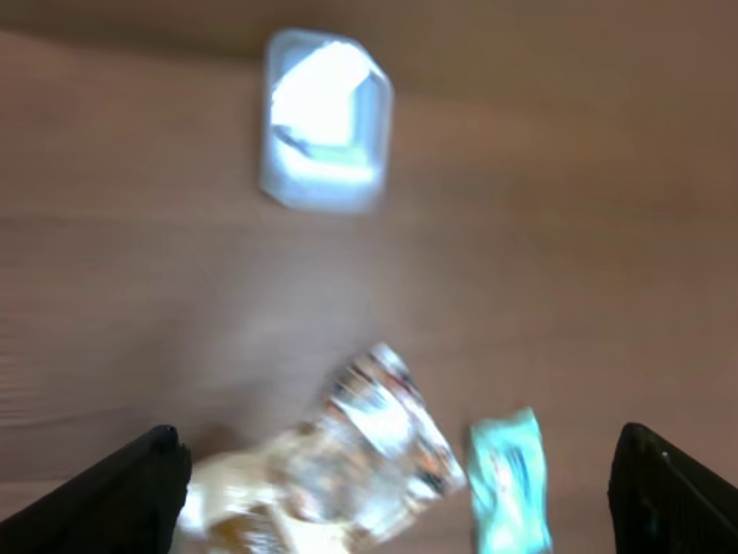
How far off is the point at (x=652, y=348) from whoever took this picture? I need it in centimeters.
I'd estimate 56.7 cm.
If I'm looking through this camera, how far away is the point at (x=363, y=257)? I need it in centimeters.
49.2 cm or so.
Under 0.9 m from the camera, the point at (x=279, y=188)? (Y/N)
Y
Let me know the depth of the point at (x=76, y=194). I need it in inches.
About 17.0 in.
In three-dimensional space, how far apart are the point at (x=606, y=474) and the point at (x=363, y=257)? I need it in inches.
Roughly 16.1 in.
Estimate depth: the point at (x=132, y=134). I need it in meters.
It's roughly 0.454 m from the lens.
